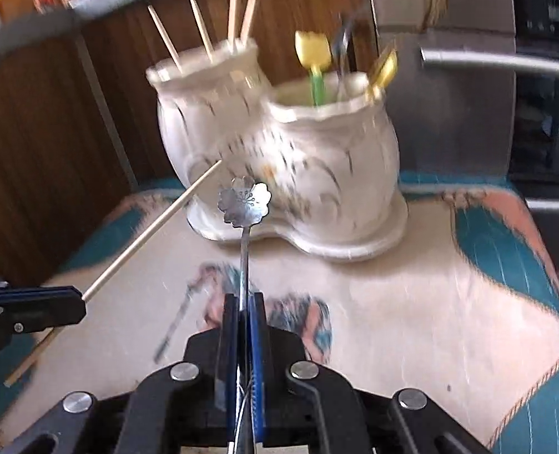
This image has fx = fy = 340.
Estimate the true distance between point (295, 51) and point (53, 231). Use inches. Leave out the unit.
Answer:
17.7
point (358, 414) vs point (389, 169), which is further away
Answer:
point (389, 169)
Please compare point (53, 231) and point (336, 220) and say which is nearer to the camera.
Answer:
point (336, 220)
